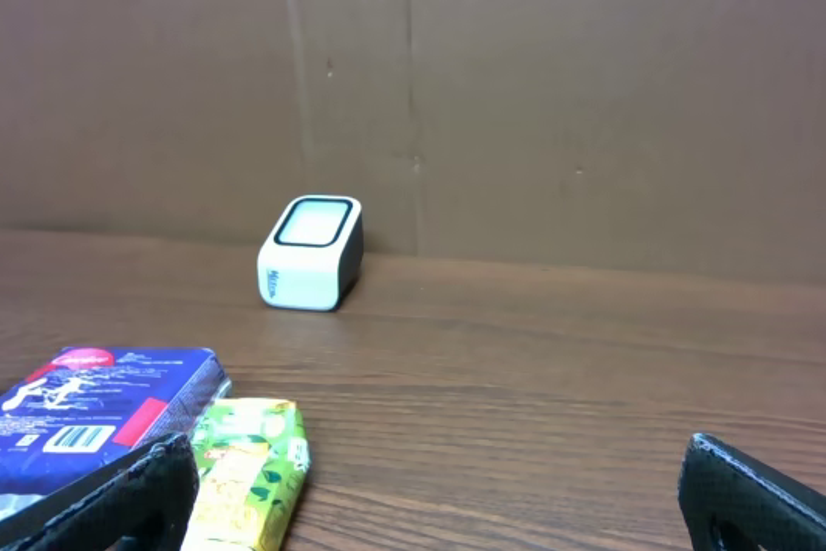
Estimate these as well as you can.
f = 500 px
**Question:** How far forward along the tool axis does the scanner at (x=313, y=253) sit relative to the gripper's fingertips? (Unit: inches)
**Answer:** 15.9 in.

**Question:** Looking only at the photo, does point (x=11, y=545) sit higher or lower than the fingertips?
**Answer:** Lower.

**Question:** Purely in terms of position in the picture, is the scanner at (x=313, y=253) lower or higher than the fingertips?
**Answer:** Higher.

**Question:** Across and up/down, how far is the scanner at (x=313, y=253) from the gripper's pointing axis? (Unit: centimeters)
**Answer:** Left: 12.7 cm, then down: 12.0 cm.

